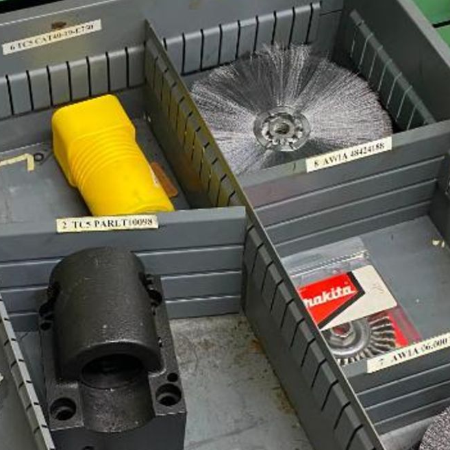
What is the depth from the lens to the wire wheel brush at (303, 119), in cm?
133.0
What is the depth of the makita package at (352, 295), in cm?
130.6
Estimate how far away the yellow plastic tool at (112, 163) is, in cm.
126.4
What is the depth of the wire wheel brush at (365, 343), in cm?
128.6
